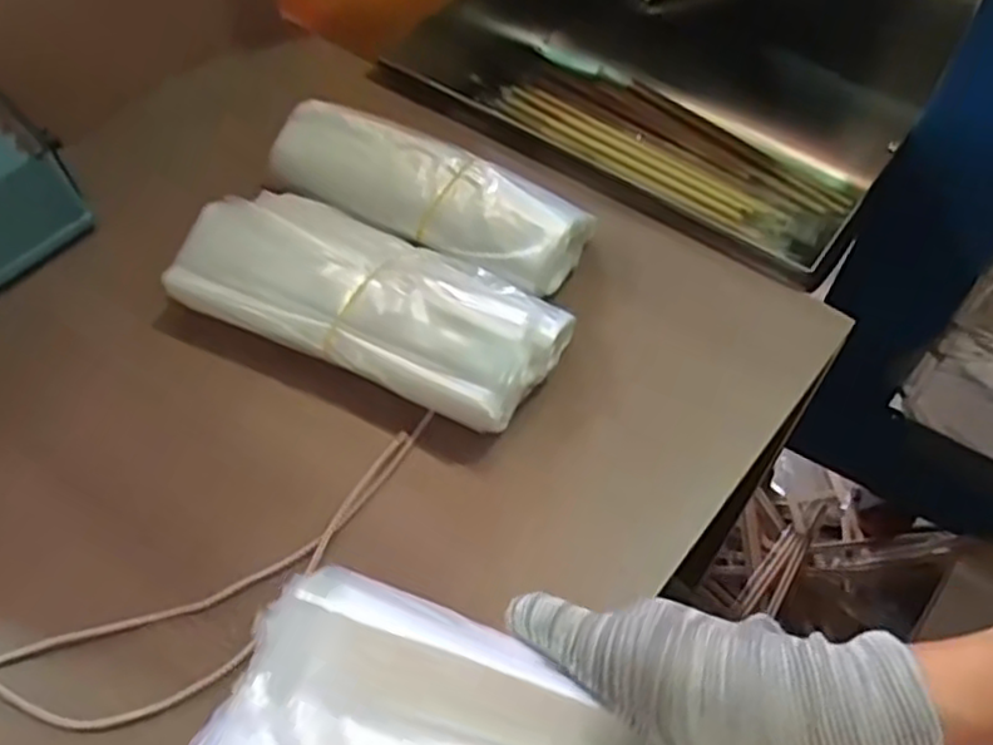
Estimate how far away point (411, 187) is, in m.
0.49
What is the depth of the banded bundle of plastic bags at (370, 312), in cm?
47.5
